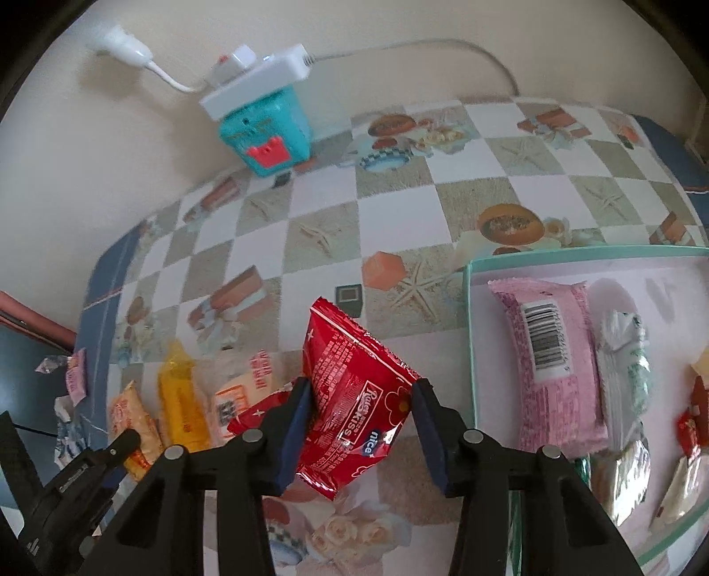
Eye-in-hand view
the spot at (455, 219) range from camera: 7.4 in
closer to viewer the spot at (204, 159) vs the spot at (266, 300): The spot at (266, 300)
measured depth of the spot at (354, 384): 4.3 in
